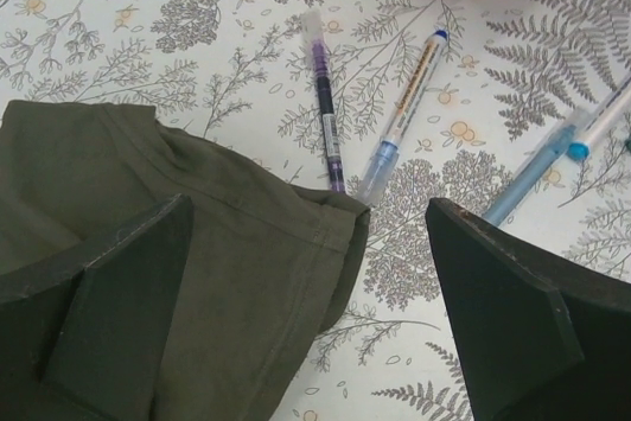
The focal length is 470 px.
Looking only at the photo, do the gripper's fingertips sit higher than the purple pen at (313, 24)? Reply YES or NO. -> NO.
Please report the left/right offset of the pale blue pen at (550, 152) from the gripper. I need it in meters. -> Right: 0.152 m.
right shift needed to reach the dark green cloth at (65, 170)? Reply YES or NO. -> NO.
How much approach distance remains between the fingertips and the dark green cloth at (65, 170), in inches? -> 3.7 in.
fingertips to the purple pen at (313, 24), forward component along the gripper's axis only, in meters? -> 0.203 m.
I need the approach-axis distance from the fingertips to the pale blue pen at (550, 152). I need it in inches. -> 4.2 in.
